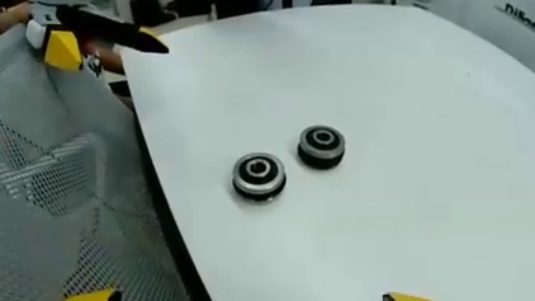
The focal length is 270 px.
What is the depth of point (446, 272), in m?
0.155
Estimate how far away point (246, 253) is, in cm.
18.4
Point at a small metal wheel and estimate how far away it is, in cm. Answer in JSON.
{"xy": [257, 175], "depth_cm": 20.8}
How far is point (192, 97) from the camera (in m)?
0.335
